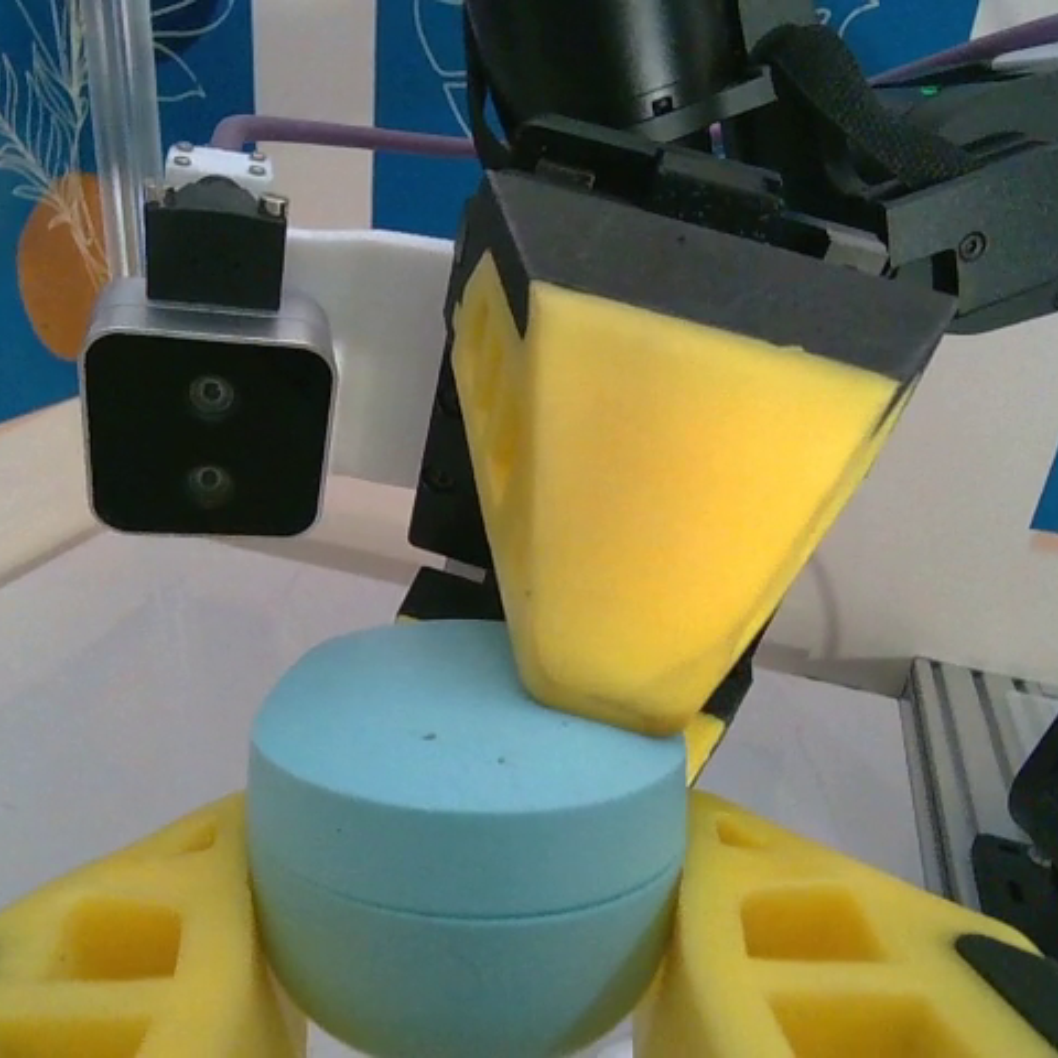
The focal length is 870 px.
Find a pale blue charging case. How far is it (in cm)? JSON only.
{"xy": [468, 849], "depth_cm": 6.0}
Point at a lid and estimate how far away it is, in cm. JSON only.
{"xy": [415, 783], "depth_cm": 6.3}
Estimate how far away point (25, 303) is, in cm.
71.7
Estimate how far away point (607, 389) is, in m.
0.077
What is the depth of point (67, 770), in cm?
52.6
